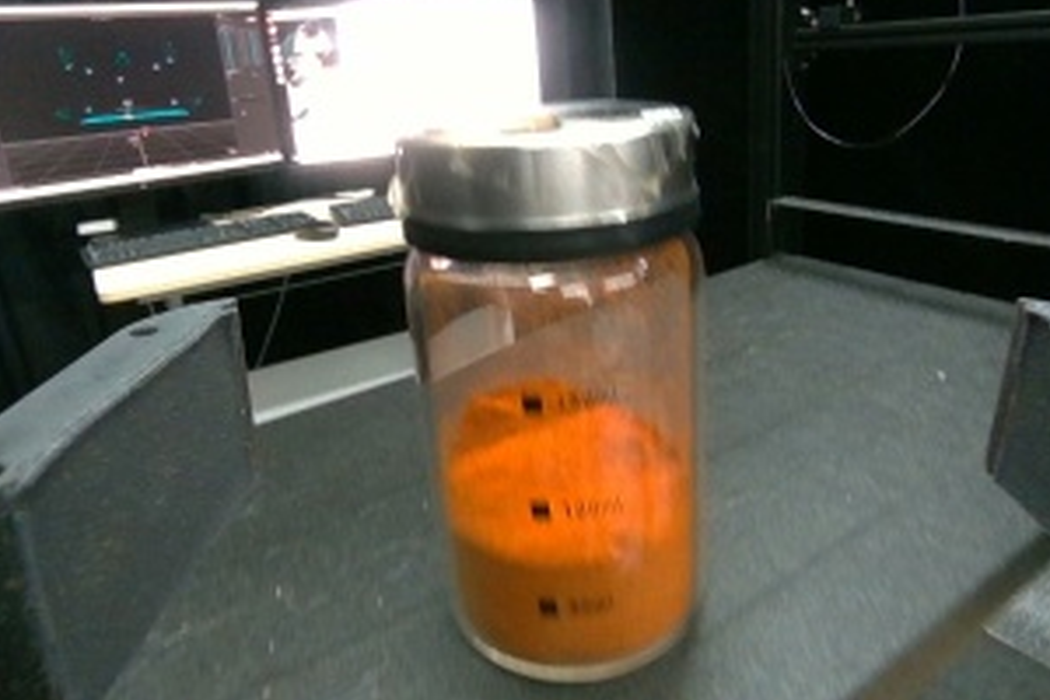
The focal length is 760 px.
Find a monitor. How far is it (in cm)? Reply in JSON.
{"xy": [103, 99], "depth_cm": 156.9}
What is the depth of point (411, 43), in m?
1.86
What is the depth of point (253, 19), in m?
1.72
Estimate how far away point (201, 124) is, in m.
1.69
